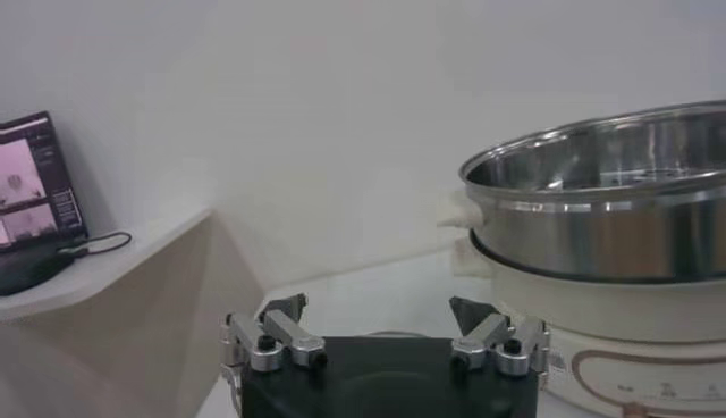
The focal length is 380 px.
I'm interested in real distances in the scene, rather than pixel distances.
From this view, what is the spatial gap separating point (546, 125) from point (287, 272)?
1.936ft

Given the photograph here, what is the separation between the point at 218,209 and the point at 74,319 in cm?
45.4

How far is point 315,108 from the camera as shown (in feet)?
2.338

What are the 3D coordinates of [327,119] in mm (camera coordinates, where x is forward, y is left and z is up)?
(717, 69, 182)

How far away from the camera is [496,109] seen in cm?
69.1

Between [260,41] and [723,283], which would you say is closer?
[723,283]

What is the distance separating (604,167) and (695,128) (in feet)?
0.312

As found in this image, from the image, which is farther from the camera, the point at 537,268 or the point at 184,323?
the point at 184,323

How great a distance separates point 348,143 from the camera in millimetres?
727

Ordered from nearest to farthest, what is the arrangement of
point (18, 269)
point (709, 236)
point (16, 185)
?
point (709, 236)
point (18, 269)
point (16, 185)

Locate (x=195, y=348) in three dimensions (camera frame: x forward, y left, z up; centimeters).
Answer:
(87.3, 39.3, -31.1)

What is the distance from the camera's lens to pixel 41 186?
72.3 centimetres

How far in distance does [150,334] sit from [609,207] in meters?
0.943

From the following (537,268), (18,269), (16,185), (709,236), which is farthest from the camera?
(16,185)

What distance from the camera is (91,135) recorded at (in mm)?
745

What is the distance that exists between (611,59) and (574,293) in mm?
553

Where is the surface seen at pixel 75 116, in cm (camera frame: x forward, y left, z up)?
(73.6, 57.2, 19.6)

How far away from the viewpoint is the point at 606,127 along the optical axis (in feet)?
1.549

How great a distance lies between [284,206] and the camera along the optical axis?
2.520ft

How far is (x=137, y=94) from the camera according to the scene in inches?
28.42

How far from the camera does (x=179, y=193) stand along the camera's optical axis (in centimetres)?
77.1

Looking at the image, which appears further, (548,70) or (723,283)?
(548,70)

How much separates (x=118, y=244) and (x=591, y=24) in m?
0.881
